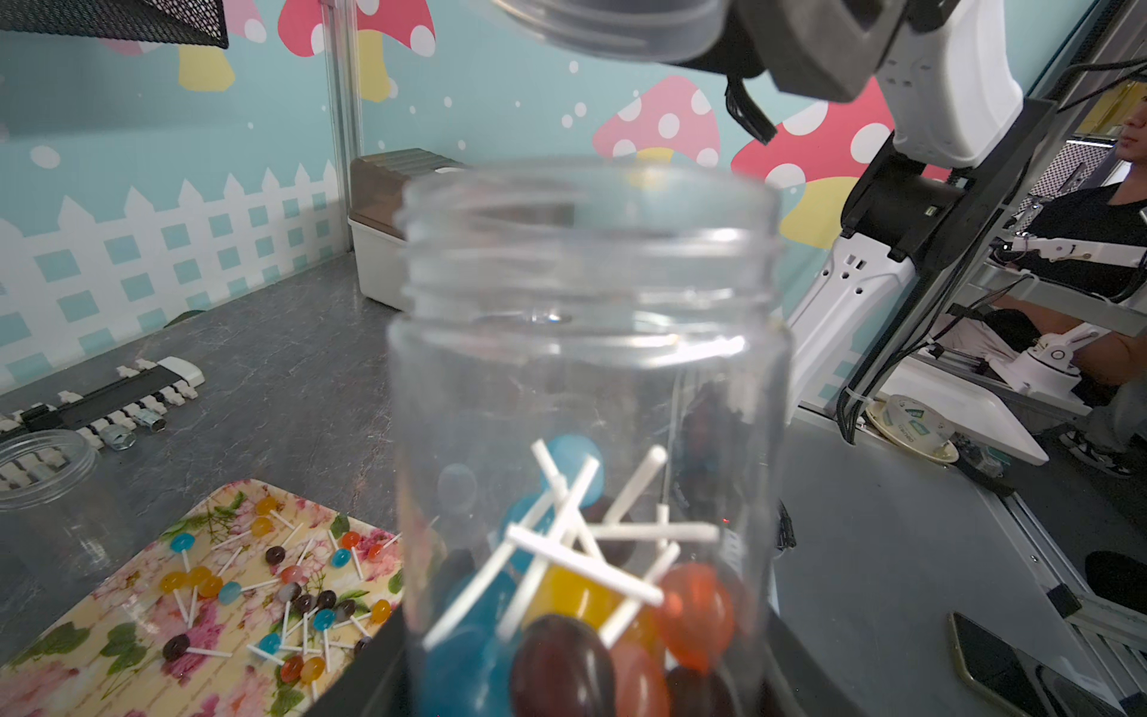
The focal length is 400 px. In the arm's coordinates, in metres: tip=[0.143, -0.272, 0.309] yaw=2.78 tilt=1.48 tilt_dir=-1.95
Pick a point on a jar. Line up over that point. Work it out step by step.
Jar: pixel (590, 384)
Going straight down, the gripper lands at: (579, 574)
Gap right in the picture ≈ -0.011 m (measured parallel to the ground, though from here the point appears right of the landing spot)
Gap up in the picture ≈ -0.007 m (measured parallel to the ground, though from here the point appears above the landing spot)
Picture right, in the arm's axes = (cos(yaw), sin(yaw)) = (cos(2.78), sin(2.78)) = (-0.935, 0.354)
Picture up, in the arm's axes = (-sin(yaw), cos(yaw)) = (-0.354, -0.935)
Move = gap right × picture right + gap up × picture up = -0.011 × (-0.935, 0.354) + (-0.007) × (-0.354, -0.935) = (0.013, 0.003) m
Target = tip + move = (0.143, -0.272) + (0.013, 0.003) = (0.156, -0.269) m
Distance to move = √(0.013² + 0.003²) = 0.013 m
Lined up already (within 0.02 m)? 0.013 < 0.02, so yes
